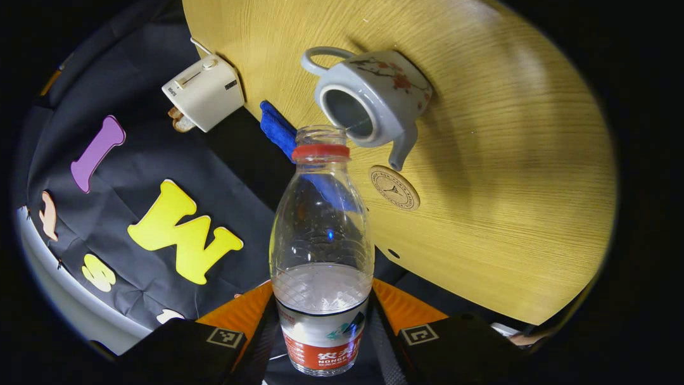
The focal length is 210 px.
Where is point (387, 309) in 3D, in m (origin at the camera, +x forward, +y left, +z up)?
(0.092, -0.027, -0.072)

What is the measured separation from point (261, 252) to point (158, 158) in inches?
18.71

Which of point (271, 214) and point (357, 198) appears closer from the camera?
point (357, 198)

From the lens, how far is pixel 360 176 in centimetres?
41.1

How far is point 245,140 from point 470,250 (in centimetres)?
63.5

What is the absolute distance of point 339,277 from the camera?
8.8 cm

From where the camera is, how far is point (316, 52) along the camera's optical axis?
13.2 centimetres

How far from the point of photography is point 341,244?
91 mm

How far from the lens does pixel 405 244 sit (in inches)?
21.03

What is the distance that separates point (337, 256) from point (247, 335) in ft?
0.21

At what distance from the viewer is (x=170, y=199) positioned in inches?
17.64

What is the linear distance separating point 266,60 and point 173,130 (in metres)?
0.41

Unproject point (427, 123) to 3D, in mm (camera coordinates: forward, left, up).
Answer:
(181, -87, 79)

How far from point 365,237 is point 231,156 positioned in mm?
548

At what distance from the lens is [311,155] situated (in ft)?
0.31

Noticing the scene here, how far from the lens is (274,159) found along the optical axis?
22.47 inches

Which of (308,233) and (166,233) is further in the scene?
(166,233)

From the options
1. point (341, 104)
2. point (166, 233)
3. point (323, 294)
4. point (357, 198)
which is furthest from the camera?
point (166, 233)

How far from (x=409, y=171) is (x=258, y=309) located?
0.25 metres

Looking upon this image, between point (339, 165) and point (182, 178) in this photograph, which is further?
point (182, 178)

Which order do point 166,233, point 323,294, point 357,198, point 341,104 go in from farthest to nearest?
point 166,233 > point 341,104 > point 357,198 > point 323,294

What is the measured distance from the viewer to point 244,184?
1.770 feet

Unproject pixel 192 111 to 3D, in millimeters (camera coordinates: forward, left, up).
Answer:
(284, 283, 183)
